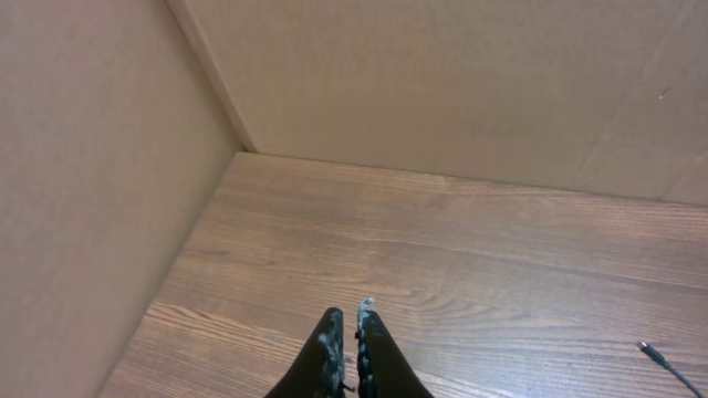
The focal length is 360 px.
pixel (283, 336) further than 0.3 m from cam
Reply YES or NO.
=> YES
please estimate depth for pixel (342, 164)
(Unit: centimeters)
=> 80.6 cm, roughly.
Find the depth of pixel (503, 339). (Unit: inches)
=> About 21.7 in from the camera.
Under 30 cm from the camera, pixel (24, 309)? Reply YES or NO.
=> NO
